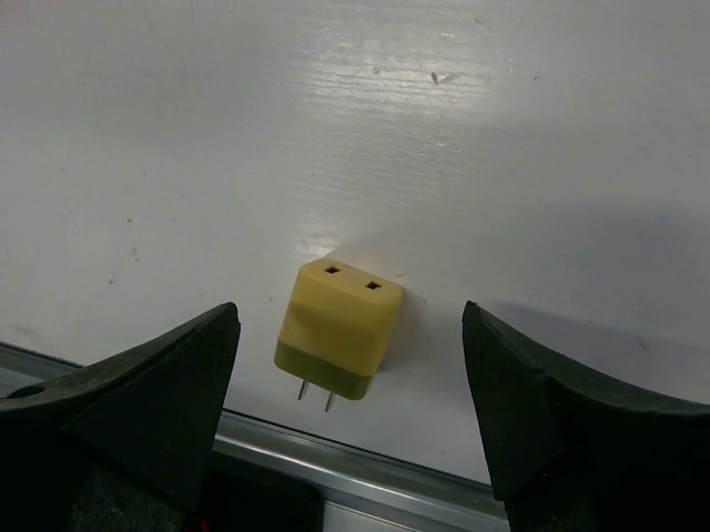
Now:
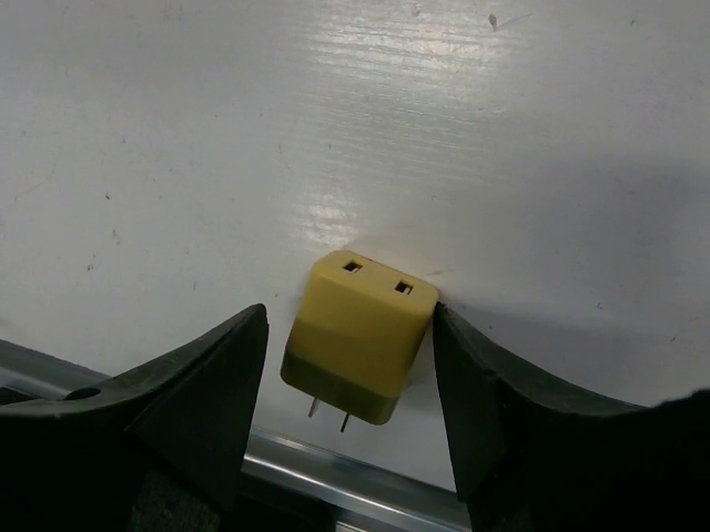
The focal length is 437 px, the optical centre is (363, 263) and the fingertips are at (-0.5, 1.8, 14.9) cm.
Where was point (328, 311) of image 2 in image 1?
[313, 306]
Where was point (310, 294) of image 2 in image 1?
[297, 292]
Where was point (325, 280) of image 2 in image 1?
[309, 280]
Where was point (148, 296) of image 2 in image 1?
[161, 304]
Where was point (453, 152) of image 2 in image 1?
[409, 177]
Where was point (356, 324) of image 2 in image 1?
[335, 313]
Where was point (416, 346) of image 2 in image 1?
[386, 332]
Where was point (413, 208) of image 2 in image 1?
[380, 223]
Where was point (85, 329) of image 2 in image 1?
[105, 336]
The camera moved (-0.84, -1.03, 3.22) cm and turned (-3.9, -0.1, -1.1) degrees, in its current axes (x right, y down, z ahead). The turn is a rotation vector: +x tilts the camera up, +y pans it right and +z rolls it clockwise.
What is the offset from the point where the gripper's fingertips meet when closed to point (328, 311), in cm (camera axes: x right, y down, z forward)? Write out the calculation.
Match in image 1: (313, 306)
Lens distortion: small
Corrected for the turn = (313, 306) rotated by (3.9, 0.1, 1.1) degrees = (313, 275)
Shift in y = 275 − 311 = -36 px
Pixels from centre = 275 − 263 = 12 px
Depth = (focal length × move down − pixels from centre × move ahead) / shift = (437 × (-1.03) − 12 × 3.22) / (-36) = (-450.11 − 38.64) / (-36) = -488.75 / (-36) = 13.6 cm
Right of the camera = (x − centre x) × depth / focal length = (328 − 363) × 13.6 / 437 = -1.1 cm
Down from the camera = (y − centre y) × depth / focal length = (311 − 263) × 13.6 / 437 = 1.5 cm
From the fingertips = (right, down, depth) − fingertips = (-1.1, 1.5, 13.6) − (-0.5, 1.8, 14.9) = (-0.6, -0.3, -1.3) cm
If I closed now, would that point be between the fingertips? maybe
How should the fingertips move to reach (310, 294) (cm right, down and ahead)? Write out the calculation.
Match in image 1: (297, 292)
Lens distortion: small
Corrected for the turn = (297, 292) rotated by (3.9, 0.1, 1.1) degrees = (298, 261)
Shift in y = 261 − 294 = -33 px
Pixels from centre = 261 − 263 = -2 px
Depth = (focal length × move down − pixels from centre × move ahead) / shift = (437 × (-1.03) − (-2) × 3.22) / (-33) = (-450.11 − (-6.44)) / (-33) = -443.67 / (-33) = 13.4 cm
Right of the camera = (x − centre x) × depth / focal length = (310 − 363) × 13.4 / 437 = -1.6 cm
Down from the camera = (y − centre y) × depth / focal length = (294 − 263) × 13.4 / 437 = 1.0 cm
From the fingertips = (right, down, depth) − fingertips = (-1.6, 1.0, 13.4) − (-0.5, 1.8, 14.9) = (-1.1, -0.8, -1.5) cm
If I closed now, would that point be between the fingertips? maybe
